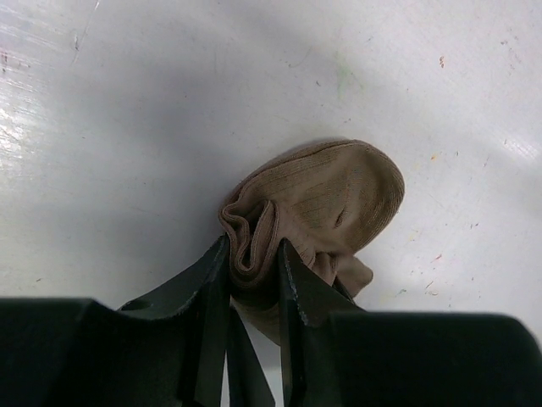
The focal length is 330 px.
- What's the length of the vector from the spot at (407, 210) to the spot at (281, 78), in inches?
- about 5.0 inches
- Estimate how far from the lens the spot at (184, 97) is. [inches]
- about 4.9 inches
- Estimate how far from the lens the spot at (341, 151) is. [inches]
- about 6.4 inches
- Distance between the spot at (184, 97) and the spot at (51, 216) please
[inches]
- about 2.6 inches
